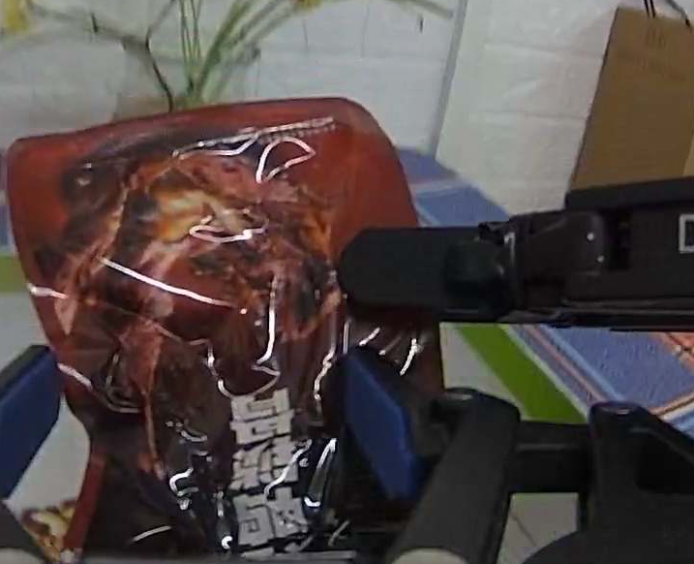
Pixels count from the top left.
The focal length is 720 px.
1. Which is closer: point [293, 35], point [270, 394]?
Point [270, 394].
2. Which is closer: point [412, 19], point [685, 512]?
Point [685, 512].
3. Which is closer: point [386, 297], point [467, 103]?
Point [386, 297].
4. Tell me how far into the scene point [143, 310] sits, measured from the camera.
6.1 in.
